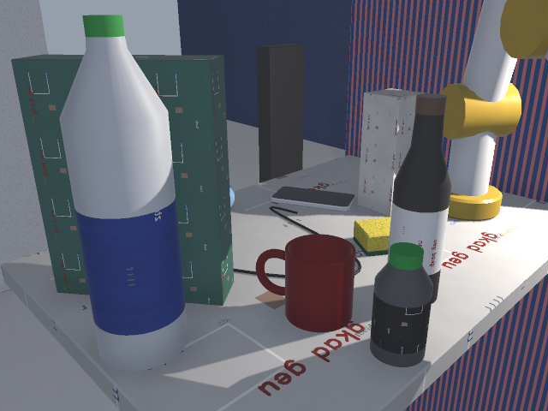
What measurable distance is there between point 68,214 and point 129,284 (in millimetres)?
169

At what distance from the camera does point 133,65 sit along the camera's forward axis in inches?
15.74

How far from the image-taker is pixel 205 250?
54.2 cm

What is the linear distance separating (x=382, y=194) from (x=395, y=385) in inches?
16.01

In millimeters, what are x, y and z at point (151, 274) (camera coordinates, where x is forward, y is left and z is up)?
(437, 107, -61)

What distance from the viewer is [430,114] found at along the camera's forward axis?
19.49 inches

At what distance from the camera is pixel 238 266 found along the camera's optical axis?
0.652m

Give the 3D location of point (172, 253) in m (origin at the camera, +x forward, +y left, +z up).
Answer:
(0.451, 0.092, -0.043)

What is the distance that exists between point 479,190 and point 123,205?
1.925ft

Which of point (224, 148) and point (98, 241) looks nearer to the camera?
point (98, 241)

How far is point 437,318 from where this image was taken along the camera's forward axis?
0.539 m

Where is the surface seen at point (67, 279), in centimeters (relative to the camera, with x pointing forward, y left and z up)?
(58.6, 24.4, -8.7)

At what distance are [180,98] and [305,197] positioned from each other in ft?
1.370

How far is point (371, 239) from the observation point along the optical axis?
0.664 metres

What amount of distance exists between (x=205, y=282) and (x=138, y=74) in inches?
9.87

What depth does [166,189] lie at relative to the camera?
429 mm

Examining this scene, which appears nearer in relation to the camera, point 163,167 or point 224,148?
point 163,167

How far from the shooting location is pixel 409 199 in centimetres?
51.9

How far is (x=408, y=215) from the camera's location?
1.725 feet

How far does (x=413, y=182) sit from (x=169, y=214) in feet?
0.824
